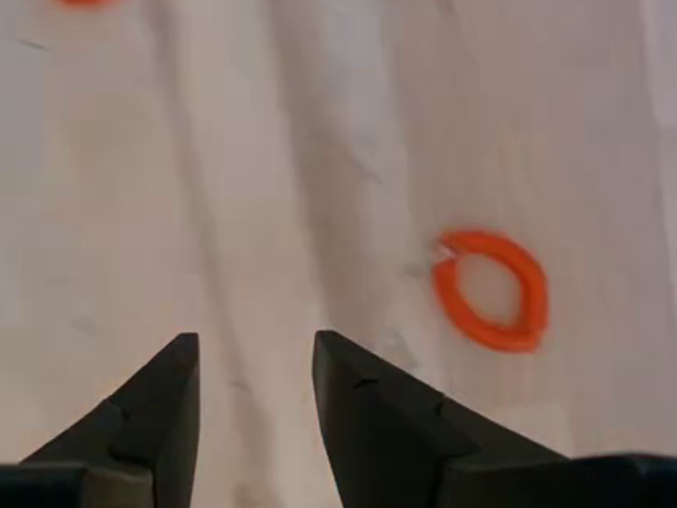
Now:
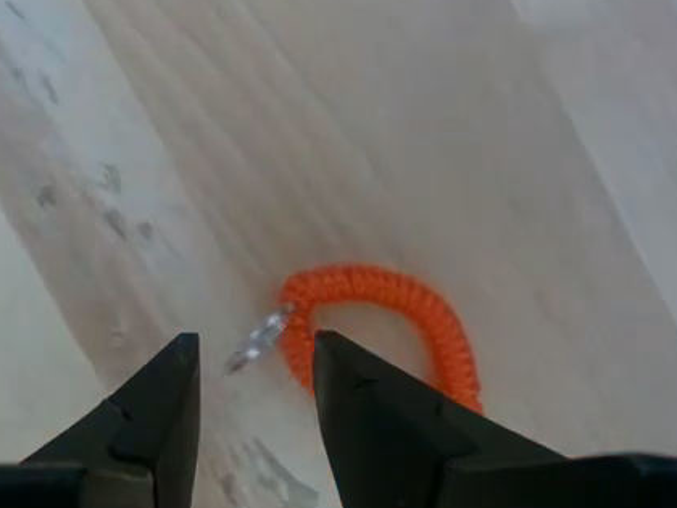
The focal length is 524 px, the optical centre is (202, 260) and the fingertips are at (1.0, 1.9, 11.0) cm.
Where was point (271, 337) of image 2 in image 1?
[429, 265]
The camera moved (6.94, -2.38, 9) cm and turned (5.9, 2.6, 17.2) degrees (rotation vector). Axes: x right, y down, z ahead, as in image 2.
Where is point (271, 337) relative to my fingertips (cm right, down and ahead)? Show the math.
Match in image 1: (429, 265)
Lens distortion: small
Without the rotation = (429, 265) rotated by (-5.9, -2.6, -17.2) degrees = (401, 255)
Shift in x = 401 - 271 = 130 px
Pixels from centre = 401 - 202 = 199 px
Depth = (focal length * move right - pixels from centre * move ahead) / shift = (524 * 6.94 - 199 * 9) / 130 = (3636.56 - 1791) / 130 = 1845.56 / 130 = 14.2 cm
Right of the camera = (x - centre x) * depth / focal length = (271 - 202) * 14.2 / 524 = 1.9 cm
Down from the camera = (y - centre y) * depth / focal length = (337 - 260) * 14.2 / 524 = 2.1 cm
From the fingertips = (right, down, depth) - fingertips = (1.9, 2.1, 14.2) - (1.0, 1.9, 11.0) = (0.9, 0.2, 3.2) cm
Between the fingers? no
